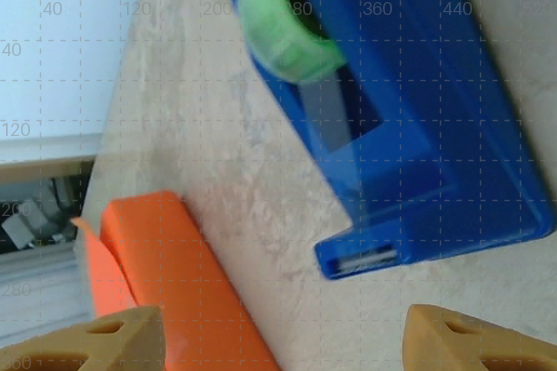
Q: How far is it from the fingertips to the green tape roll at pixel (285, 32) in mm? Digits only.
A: 88
